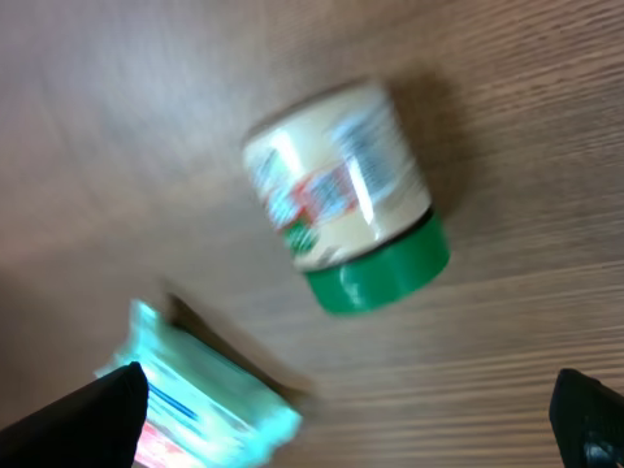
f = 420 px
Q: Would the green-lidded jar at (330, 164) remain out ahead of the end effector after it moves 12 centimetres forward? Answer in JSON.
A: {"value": false}
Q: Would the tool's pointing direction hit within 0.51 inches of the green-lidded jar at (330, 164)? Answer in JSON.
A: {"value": false}
